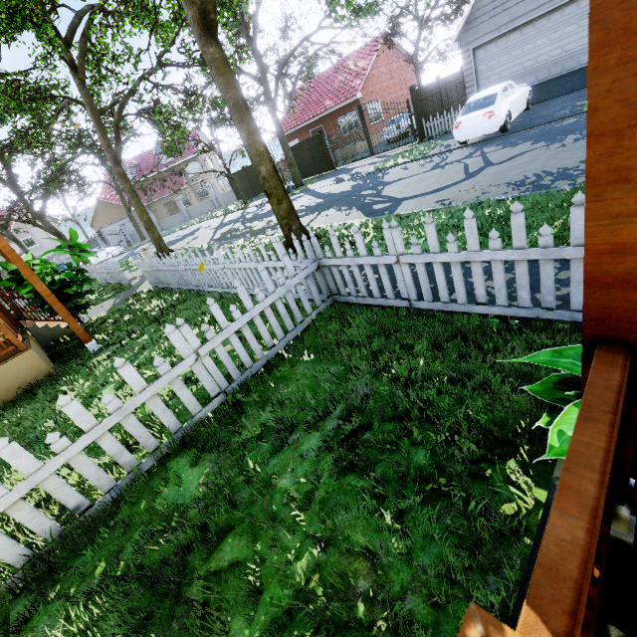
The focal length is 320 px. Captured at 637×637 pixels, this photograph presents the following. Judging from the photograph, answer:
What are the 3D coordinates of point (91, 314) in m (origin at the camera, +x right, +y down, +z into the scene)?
(-7.85, -0.15, 10.99)

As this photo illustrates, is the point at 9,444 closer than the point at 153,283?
Yes

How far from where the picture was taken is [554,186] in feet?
19.6

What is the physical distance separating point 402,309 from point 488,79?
1812 cm

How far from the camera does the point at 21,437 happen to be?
466cm

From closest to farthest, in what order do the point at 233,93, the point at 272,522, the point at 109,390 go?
the point at 272,522 < the point at 109,390 < the point at 233,93

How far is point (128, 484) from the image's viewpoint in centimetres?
298

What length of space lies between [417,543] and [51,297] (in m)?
7.89

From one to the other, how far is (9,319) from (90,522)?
7660 mm

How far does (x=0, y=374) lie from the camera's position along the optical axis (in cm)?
600

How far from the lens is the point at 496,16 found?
1417 cm

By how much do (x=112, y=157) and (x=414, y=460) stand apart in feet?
61.4

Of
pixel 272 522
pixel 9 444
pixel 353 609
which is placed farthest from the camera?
pixel 9 444

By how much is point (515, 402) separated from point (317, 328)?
8.33 ft

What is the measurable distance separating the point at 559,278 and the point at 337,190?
1295 centimetres

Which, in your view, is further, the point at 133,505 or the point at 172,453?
the point at 172,453

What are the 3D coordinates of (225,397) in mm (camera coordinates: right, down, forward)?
(-1047, 890, 3584)

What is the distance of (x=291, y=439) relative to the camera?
2822mm

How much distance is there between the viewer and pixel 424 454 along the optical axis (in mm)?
2254

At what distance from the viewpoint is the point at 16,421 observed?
5297mm

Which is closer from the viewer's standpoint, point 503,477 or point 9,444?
point 503,477

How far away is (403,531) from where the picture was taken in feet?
6.09

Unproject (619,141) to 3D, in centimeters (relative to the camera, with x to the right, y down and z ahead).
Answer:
(60, -35, 64)
